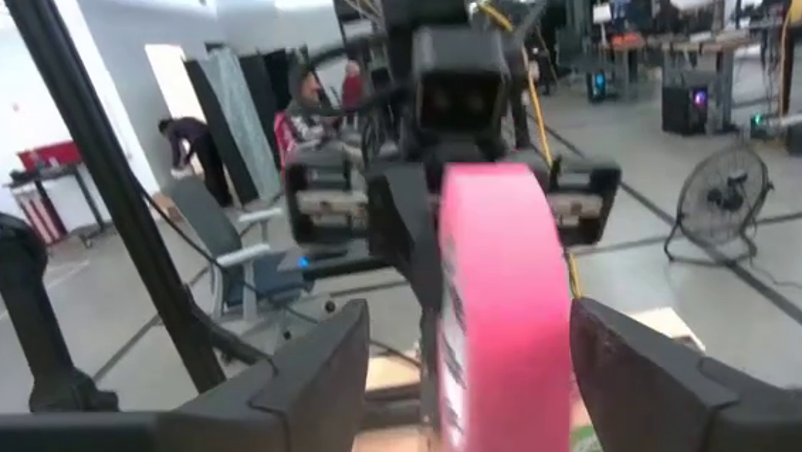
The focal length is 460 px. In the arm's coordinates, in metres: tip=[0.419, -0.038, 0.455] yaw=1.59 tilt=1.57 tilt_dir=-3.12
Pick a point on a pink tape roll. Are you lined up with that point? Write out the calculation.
Pink tape roll: pixel (504, 330)
Going straight down, the gripper lands at: (479, 353)
Gap right in the picture ≈ 0.007 m
Gap up in the picture ≈ 0.003 m
Picture right, in the arm's axes = (cos(yaw), sin(yaw)) = (cos(1.59), sin(1.59)) = (-0.019, 1.000)
Picture up, in the arm's axes = (-sin(yaw), cos(yaw)) = (-1.000, -0.019)
Move = gap right × picture right + gap up × picture up = 0.007 × (-0.019, 1.000) + 0.003 × (-1.000, -0.019) = (-0.003, 0.007) m
Goal = tip + move = (0.419, -0.038) + (-0.003, 0.007) = (0.416, -0.031) m
Length of the move = √((-0.003)² + 0.007²) = 0.008 m
Lined up (within 0.02 m)? 0.008 < 0.02, so yes
